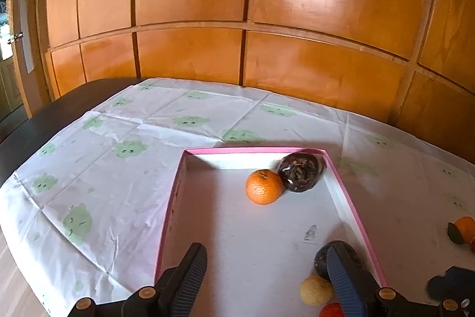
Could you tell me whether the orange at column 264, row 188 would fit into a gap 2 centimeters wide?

No

